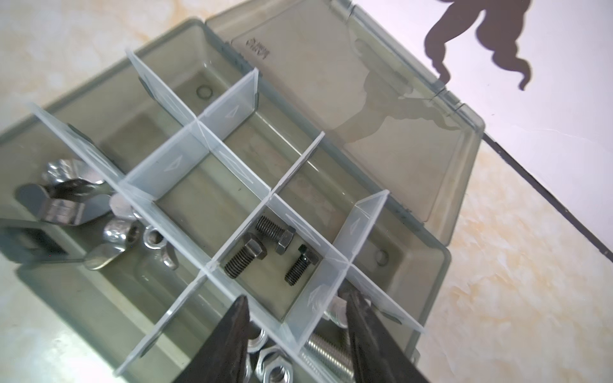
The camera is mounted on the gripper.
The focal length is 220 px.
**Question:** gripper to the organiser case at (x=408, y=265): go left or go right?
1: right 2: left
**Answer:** 1: right

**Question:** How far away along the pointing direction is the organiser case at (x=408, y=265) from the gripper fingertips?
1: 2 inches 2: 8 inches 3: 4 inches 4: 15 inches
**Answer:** 3: 4 inches

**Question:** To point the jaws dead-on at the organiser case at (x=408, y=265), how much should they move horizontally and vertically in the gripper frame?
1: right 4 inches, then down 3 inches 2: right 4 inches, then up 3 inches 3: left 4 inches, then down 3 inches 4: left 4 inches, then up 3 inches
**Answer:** 1: right 4 inches, then down 3 inches

